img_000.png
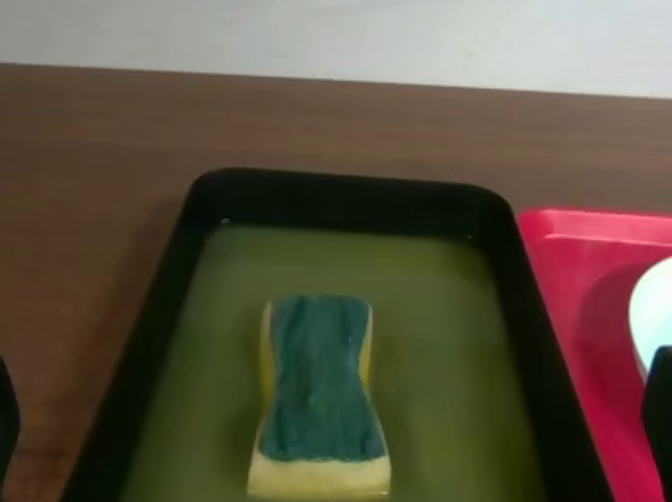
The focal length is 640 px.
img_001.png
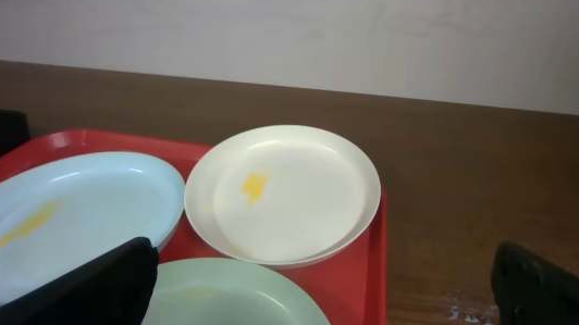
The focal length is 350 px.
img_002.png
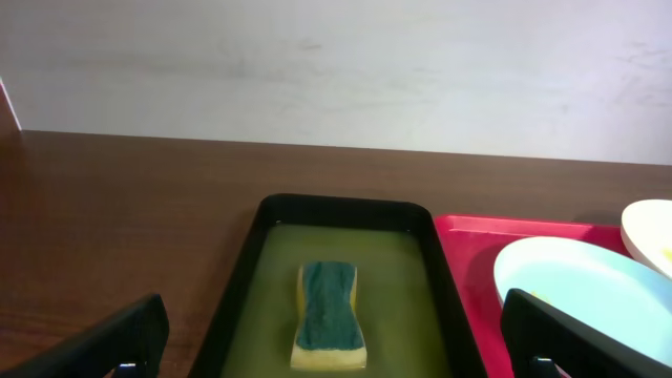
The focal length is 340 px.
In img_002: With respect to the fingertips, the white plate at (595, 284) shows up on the right side of the frame.
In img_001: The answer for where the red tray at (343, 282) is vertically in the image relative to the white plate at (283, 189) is down.
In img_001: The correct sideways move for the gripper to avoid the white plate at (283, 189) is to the right.
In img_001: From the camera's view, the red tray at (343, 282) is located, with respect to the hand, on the right.
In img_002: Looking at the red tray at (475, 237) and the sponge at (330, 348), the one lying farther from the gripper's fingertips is the red tray.
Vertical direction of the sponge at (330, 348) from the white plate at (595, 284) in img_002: down
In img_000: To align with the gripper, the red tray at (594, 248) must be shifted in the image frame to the left.
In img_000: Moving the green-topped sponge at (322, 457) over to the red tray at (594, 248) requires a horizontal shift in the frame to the right.
